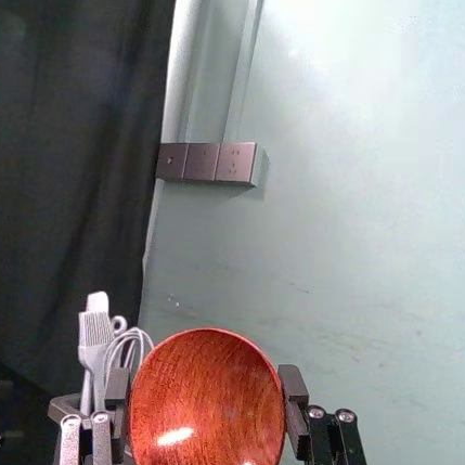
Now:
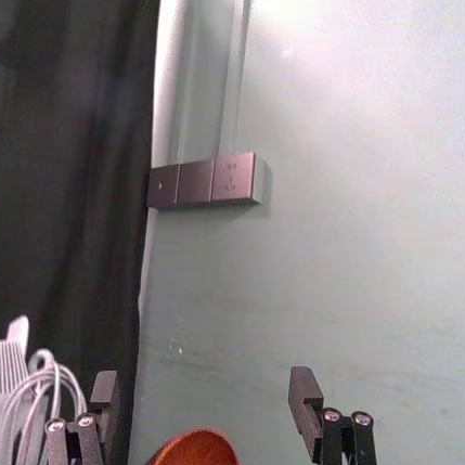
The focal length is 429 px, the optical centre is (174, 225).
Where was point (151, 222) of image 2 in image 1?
[157, 191]
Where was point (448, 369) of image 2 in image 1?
[389, 334]
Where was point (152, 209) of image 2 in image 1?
[159, 180]
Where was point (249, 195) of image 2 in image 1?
[248, 180]
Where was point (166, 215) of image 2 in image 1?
[172, 185]
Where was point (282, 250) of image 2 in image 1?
[271, 229]
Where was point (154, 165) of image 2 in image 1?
[164, 140]
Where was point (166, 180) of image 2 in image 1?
[175, 156]
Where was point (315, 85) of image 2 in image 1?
[315, 88]
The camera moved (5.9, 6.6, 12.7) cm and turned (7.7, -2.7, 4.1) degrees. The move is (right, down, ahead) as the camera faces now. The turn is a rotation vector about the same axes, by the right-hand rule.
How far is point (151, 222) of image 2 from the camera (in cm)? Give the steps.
Match in image 1: (157, 191)
Lens distortion: small
Without the rotation = (157, 191) rotated by (-7.7, 2.7, -4.1) degrees = (177, 249)
Parallax in y = 249 − 222 = 27 px
Pixels from centre = 249 − 225 = 24 px
Depth = (focal length × move down − pixels from centre × move ahead) ÷ parallax = (429 × 6.6 − 24 × 12.7) ÷ 27 = (2831.4 − 304.8) ÷ 27 = 2526.6 ÷ 27 = 93.6 cm
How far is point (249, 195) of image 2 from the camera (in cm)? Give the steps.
Match in image 1: (248, 180)
Lens distortion: small
Without the rotation = (248, 180) rotated by (-7.7, 2.7, -4.1) degrees = (267, 232)
Parallax in y = 232 − 195 = 37 px
Pixels from centre = 232 − 225 = 7 px
Depth = (focal length × move down − pixels from centre × move ahead) ÷ parallax = (429 × 6.6 − 7 × 12.7) ÷ 37 = (2831.4 − 88.9) ÷ 37 = 2742.5 ÷ 37 = 74.1 cm
